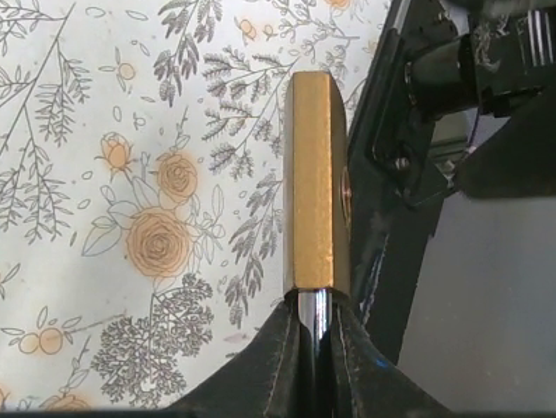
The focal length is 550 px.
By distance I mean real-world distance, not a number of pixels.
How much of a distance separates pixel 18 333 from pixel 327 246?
0.207 meters

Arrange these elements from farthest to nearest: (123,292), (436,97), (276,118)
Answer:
(436,97) → (276,118) → (123,292)

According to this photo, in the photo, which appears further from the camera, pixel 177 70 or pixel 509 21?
pixel 509 21

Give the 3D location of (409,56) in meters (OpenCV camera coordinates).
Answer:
(0.117, -0.134, 0.486)

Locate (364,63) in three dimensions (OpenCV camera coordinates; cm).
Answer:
(7.3, -12.0, 46.2)

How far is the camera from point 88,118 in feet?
0.992

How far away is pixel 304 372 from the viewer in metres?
0.115

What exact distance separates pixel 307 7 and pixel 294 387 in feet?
1.200

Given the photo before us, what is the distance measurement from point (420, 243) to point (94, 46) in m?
0.314

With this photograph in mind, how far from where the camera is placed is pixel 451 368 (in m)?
0.508

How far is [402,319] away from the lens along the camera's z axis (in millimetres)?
461

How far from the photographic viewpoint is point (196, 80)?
350 millimetres

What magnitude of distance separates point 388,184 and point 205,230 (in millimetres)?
190

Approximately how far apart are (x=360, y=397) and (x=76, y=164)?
0.249 meters

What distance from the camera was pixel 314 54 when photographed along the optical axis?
42.3cm

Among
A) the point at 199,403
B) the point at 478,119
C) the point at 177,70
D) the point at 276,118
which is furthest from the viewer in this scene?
the point at 478,119

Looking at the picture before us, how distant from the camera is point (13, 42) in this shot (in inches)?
11.10

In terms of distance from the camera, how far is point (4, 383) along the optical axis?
0.853ft

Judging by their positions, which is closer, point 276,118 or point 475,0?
point 475,0

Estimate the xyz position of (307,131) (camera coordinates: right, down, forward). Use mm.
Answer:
(7, -17, 124)

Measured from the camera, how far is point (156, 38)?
0.335 meters

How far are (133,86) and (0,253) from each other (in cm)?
11.6
